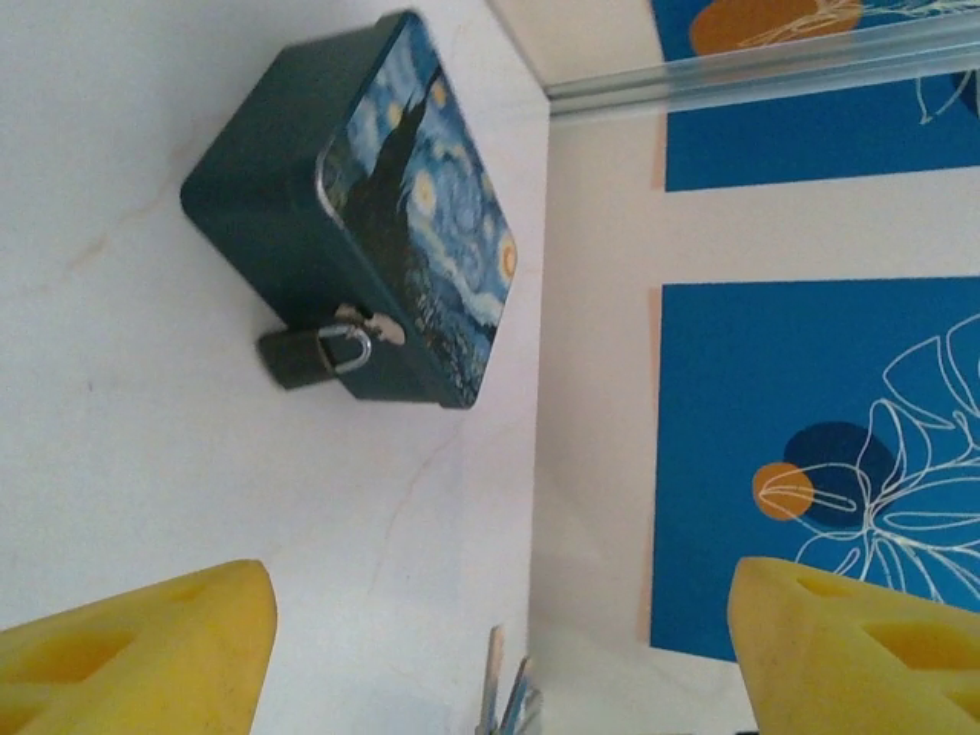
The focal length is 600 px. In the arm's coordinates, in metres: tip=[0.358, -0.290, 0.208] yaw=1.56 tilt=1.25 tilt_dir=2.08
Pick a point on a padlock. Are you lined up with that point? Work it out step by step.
Padlock: at (310, 357)
Spot straight below the gripper: left of the picture
Offset right in the picture ≈ 0.151 m
Offset up in the picture ≈ 0.051 m
Picture right, in the arm's axes = (cos(yaw), sin(yaw)) = (cos(1.56), sin(1.56)) = (0.011, 1.000)
Picture up, in the arm's axes = (-sin(yaw), cos(yaw)) = (-1.000, 0.011)
Move = offset right × picture right + offset up × picture up = 0.151 × (0.011, 1.000) + 0.051 × (-1.000, 0.011) = (-0.049, 0.152) m
Target = tip + move = (0.358, -0.290) + (-0.049, 0.152) = (0.309, -0.138) m
Length of the move = √((-0.049)² + 0.152²) = 0.160 m
Lined up (within 0.02 m)? 0.160 ≥ 0.02, so no
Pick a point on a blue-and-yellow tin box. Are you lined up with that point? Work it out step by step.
Blue-and-yellow tin box: at (406, 184)
Spot straight below the gripper: left of the picture
Offset right in the picture ≈ 0.152 m
Offset up in the picture ≈ 0.129 m
Picture right, in the arm's axes = (cos(yaw), sin(yaw)) = (cos(1.56), sin(1.56)) = (0.011, 1.000)
Picture up, in the arm's axes = (-sin(yaw), cos(yaw)) = (-1.000, 0.011)
Move = offset right × picture right + offset up × picture up = 0.152 × (0.011, 1.000) + 0.129 × (-1.000, 0.011) = (-0.127, 0.153) m
Target = tip + move = (0.358, -0.290) + (-0.127, 0.153) = (0.231, -0.137) m
Length of the move = √((-0.127)² + 0.153²) = 0.199 m
Lined up (within 0.02 m)? 0.199 ≥ 0.02, so no
